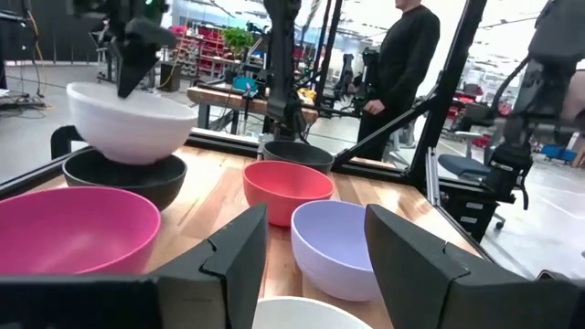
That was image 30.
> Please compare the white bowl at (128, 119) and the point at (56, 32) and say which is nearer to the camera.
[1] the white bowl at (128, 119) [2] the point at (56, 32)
[1] the white bowl at (128, 119)
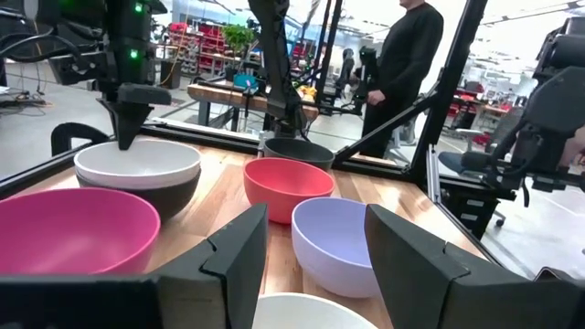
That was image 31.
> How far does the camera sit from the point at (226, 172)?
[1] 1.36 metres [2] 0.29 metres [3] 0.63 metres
[3] 0.63 metres
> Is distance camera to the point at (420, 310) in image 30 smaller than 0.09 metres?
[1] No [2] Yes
[2] Yes
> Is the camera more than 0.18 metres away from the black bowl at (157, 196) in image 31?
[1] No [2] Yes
[2] Yes
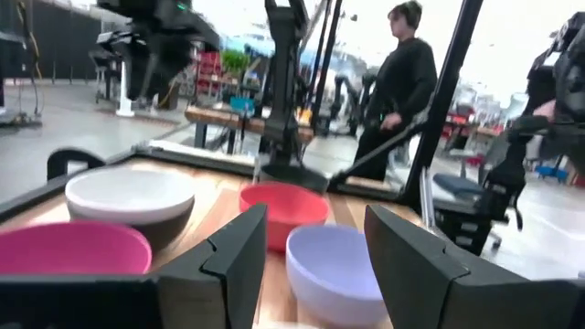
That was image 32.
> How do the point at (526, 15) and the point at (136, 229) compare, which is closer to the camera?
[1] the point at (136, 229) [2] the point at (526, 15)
[1] the point at (136, 229)
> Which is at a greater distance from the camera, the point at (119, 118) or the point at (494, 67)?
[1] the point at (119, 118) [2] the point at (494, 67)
[1] the point at (119, 118)
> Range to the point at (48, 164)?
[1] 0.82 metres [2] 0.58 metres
[2] 0.58 metres
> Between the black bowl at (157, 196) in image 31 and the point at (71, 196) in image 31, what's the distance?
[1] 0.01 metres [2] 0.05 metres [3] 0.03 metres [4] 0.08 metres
[4] 0.08 metres
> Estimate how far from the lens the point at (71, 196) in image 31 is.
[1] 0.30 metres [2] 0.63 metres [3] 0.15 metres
[1] 0.30 metres
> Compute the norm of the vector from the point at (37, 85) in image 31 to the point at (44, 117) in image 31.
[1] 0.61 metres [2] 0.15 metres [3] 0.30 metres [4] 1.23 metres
[4] 1.23 metres
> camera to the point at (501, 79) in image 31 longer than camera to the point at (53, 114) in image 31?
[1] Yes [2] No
[1] Yes
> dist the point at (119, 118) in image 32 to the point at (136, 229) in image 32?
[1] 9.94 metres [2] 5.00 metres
[2] 5.00 metres
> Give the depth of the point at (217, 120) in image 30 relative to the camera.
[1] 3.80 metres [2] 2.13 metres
[2] 2.13 metres
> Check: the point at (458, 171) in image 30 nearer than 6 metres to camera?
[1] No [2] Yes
[2] Yes
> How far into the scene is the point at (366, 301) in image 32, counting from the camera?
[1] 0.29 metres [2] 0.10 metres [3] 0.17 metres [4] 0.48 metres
[1] 0.29 metres
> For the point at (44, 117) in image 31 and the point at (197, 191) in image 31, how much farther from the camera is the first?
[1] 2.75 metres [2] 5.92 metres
[1] 2.75 metres
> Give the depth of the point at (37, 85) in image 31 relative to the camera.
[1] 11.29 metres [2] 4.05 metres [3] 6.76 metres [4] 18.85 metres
[2] 4.05 metres
